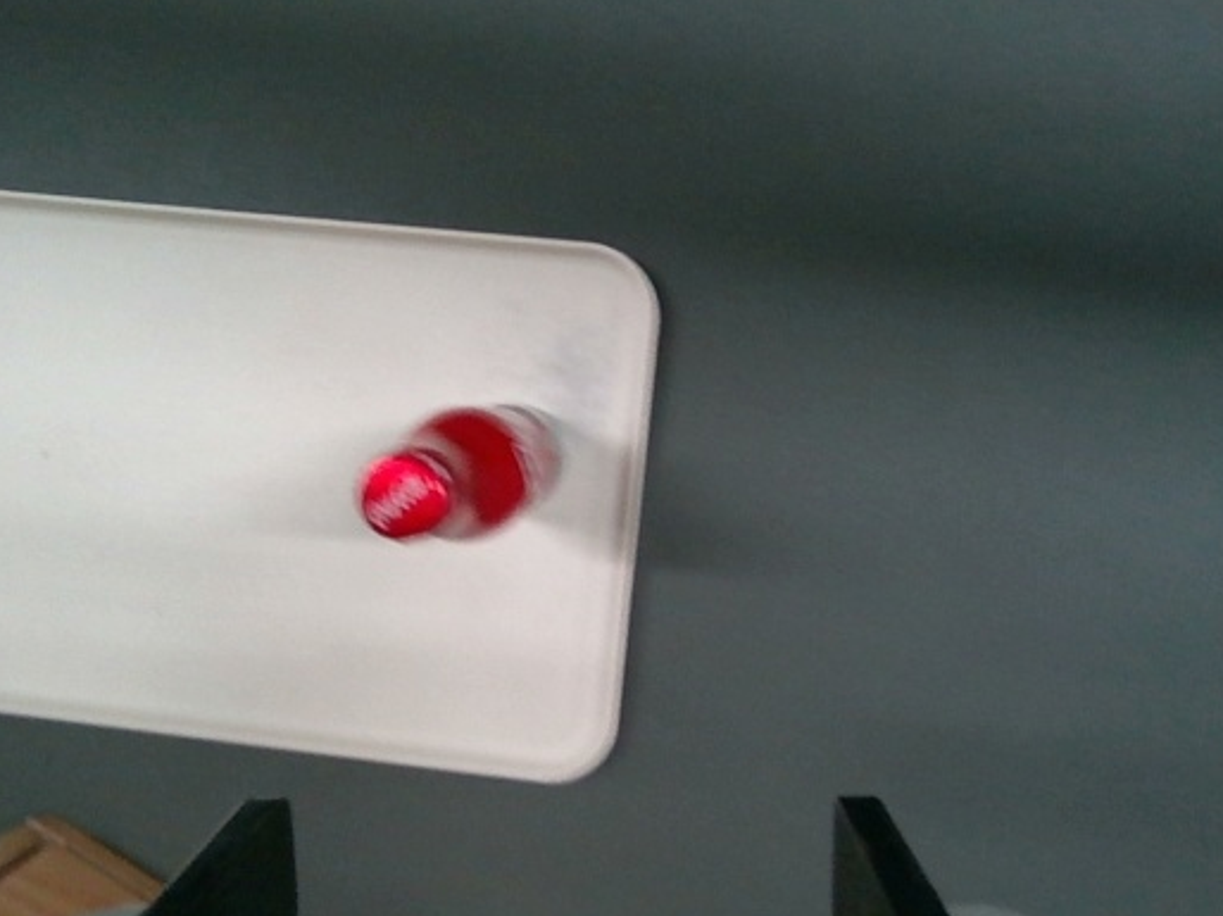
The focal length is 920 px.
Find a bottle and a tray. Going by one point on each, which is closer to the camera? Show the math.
Bottle: pixel (453, 479), depth ≈ 29.6 cm
Tray: pixel (124, 479), depth ≈ 46.3 cm
Compare the depths: 29.6 < 46.3
Closer to the camera: bottle
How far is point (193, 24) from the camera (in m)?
0.437
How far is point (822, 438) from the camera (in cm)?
44.8
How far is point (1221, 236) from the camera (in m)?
0.428
